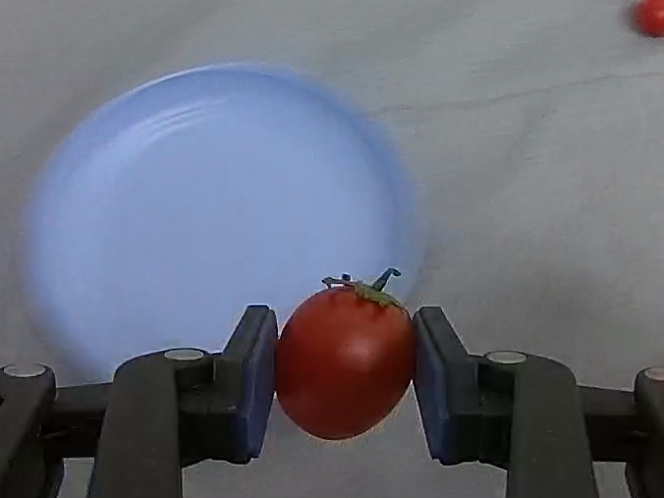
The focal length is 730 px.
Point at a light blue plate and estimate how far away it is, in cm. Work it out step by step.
Location: (213, 193)
Edges: (26, 263), (395, 152)
Size in pixels = sqrt((395 - 26)^2 + (263 - 152)^2) = 385 px
Physical size ≈ 20.0 cm
Distance from the camera = focal length * physical size / size in pixels = 730 * 20.0 / 385 = 37.9 cm
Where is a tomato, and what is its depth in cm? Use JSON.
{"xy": [345, 352], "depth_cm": 13.2}
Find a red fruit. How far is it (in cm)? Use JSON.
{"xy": [655, 15], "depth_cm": 44.8}
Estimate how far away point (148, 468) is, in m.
0.073
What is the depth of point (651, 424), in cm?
8.5
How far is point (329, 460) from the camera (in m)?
0.310
